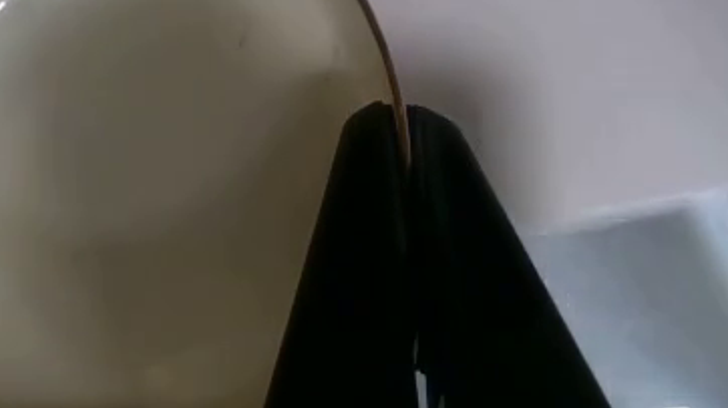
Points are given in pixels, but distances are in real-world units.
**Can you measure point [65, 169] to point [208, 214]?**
Point [65, 169] and point [208, 214] sit about 4.1cm from each other.

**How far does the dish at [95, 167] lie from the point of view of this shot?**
The camera sees the dish at [95, 167] at a depth of 17.1cm.

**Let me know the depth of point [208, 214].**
The distance between the lens and point [208, 214] is 16.7cm.

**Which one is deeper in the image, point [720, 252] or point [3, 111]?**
Between point [3, 111] and point [720, 252], the one lying at greater depth is point [720, 252].

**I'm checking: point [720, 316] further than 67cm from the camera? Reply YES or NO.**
NO

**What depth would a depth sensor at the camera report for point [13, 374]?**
The depth at point [13, 374] is 16.6cm.

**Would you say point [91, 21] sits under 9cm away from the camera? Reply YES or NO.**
NO

